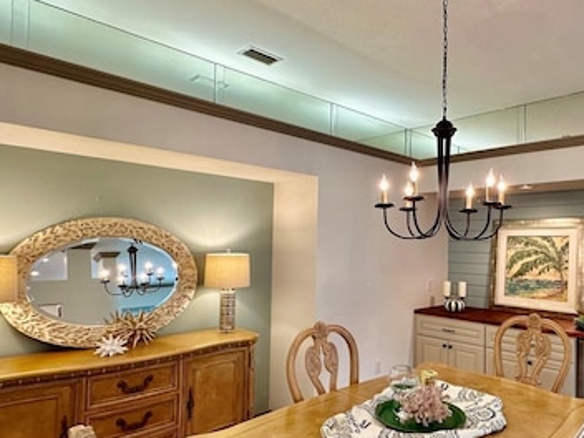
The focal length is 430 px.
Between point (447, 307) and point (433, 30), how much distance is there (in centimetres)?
296

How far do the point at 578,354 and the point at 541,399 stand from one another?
1409 millimetres

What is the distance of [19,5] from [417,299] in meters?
4.01

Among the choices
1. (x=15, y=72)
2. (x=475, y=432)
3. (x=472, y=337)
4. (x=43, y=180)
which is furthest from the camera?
(x=472, y=337)

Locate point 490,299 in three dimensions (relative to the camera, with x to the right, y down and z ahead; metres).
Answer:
(2.25, 0.91, 4.41)

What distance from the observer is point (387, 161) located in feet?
14.1

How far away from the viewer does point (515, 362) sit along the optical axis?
343cm

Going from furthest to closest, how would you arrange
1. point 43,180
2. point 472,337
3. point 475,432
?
point 472,337, point 43,180, point 475,432

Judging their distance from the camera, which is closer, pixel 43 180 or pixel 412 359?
pixel 43 180

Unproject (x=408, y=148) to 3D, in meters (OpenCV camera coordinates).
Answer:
(1.31, -0.76, 4.48)

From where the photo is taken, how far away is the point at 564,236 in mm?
3777

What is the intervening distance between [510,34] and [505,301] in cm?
282

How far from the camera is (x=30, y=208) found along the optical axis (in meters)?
3.14

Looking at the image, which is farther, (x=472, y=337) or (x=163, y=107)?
(x=472, y=337)

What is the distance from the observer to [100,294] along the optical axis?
10.8 feet

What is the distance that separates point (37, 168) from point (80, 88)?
703mm

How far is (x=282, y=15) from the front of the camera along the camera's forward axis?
9.02ft

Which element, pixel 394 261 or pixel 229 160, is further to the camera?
pixel 394 261

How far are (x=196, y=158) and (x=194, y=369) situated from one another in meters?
1.48

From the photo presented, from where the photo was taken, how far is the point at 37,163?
3170 mm

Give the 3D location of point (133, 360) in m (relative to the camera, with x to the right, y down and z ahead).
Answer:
(-0.94, 0.90, 2.88)

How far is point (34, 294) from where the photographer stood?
308cm

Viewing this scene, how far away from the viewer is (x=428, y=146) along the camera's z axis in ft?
15.0
